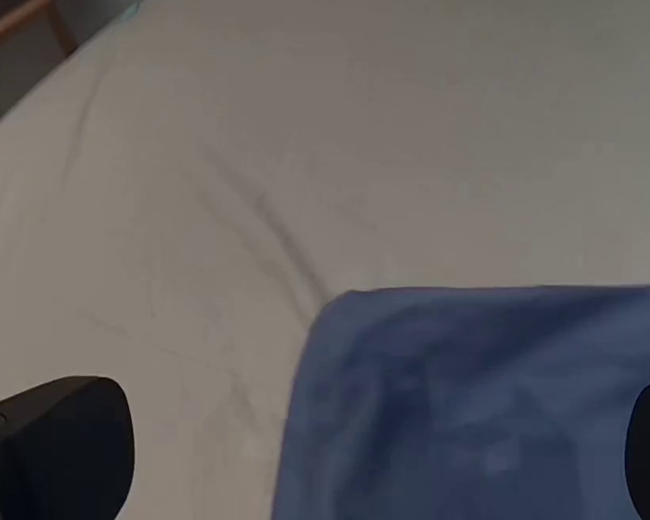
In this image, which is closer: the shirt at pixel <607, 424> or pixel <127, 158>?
The shirt at pixel <607, 424>
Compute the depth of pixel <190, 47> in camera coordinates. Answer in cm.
53.1 cm
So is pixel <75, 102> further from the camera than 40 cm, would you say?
Yep
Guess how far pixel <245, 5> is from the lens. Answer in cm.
60.3 cm
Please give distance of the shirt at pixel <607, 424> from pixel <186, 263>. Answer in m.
0.251 m
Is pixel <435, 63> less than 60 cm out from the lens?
Yep
